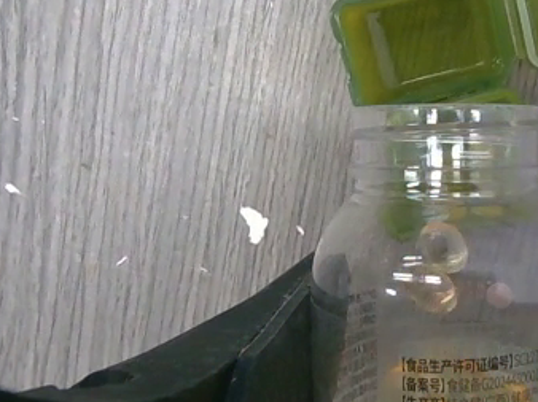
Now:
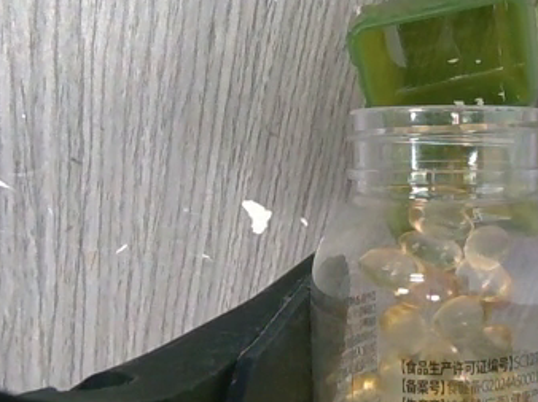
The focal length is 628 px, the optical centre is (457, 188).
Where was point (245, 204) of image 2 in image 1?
[243, 211]
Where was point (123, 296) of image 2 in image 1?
[120, 315]
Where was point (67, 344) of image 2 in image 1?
[60, 372]
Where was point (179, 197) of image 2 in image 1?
[179, 204]
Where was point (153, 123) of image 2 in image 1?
[159, 126]
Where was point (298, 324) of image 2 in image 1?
on the gripper
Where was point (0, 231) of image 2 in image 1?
[9, 241]
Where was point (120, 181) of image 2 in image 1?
[125, 187]
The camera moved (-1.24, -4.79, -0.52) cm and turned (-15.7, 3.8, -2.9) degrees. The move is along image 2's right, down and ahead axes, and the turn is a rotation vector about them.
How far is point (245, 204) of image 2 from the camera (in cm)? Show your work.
Match in image 1: (243, 211)
Lens distortion: small
With the camera's turn undone = (243, 211) rotated by (15.7, -3.8, 2.9) degrees = (191, 22)
Shift in y = 22 − 204 = -182 px
Pixels from centre = 22 − 188 = -166 px
Depth = (focal length × move down − pixels from centre × move ahead) / shift = (628 × (-4.79) − (-166) × (-0.52)) / (-182) = (-3008.12 − 86.32) / (-182) = -3094.44 / (-182) = 17.0 cm
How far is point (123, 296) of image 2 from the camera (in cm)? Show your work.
Match in image 1: (120, 315)
Lens distortion: small
With the camera's turn undone = (120, 315) rotated by (15.7, -3.8, 2.9) degrees = (68, 124)
Shift in y = 124 − 296 = -172 px
Pixels from centre = 124 − 188 = -64 px
Depth = (focal length × move down − pixels from centre × move ahead) / shift = (628 × (-4.79) − (-64) × (-0.52)) / (-172) = (-3008.12 − 33.28) / (-172) = -3041.4 / (-172) = 17.7 cm
